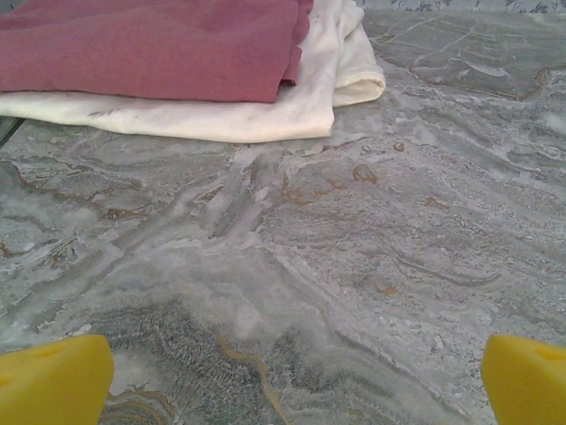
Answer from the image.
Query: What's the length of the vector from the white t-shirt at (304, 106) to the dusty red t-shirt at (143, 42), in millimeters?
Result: Approx. 109 millimeters
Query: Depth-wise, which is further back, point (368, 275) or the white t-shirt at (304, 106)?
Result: The white t-shirt at (304, 106)
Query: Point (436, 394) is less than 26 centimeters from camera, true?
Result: Yes
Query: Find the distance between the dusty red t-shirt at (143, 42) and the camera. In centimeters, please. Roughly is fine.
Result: Approx. 23 centimeters
